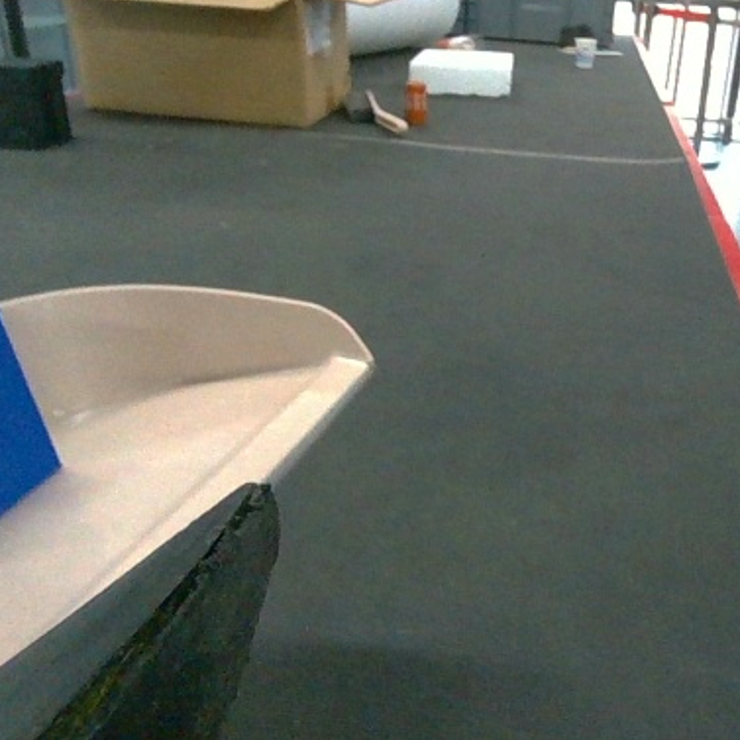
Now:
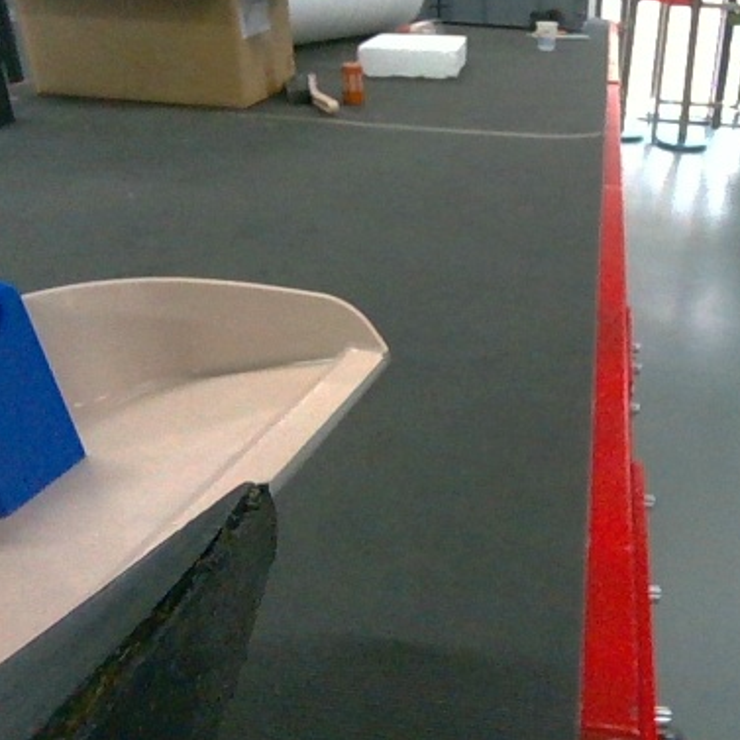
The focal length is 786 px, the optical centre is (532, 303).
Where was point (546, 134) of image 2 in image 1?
[623, 158]
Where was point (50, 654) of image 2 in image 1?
on the gripper
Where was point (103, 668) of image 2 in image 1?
on the gripper
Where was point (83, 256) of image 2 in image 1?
hidden
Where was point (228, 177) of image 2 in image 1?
[315, 203]
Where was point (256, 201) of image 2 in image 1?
[354, 230]
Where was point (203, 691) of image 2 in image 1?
on the gripper
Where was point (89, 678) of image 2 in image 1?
on the gripper
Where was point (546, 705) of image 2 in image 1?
out of view
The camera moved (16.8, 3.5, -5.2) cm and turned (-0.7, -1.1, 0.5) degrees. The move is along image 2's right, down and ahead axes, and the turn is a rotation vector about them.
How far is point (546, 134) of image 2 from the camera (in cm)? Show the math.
Match in image 1: (623, 158)
Lens distortion: small
Corrected for the turn = (623, 158) rotated by (0.7, 1.1, -0.5) degrees = (637, 147)
Shift in x = 637 - 546 = 91 px
Pixels from centre = 637 - 532 = 105 px
Depth = (focal length * move right - pixels from centre * move ahead) / shift = (786 * 16.8 - 105 * (-5.2)) / 91 = (13204.8 - (-546)) / 91 = 13750.8 / 91 = 151.1 cm
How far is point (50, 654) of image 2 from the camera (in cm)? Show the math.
Match in image 1: it moves with the camera, so can't triangulate
Depth by eye ~ 7.0 cm
